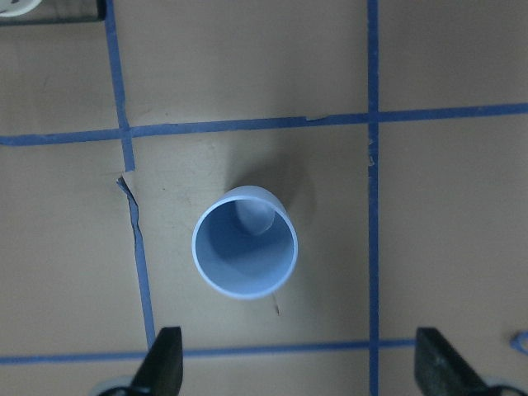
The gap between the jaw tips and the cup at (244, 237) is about 22.7 centimeters.
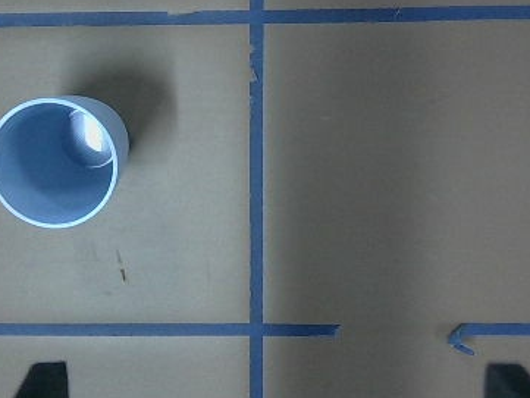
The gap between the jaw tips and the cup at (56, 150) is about 36.4 centimeters.
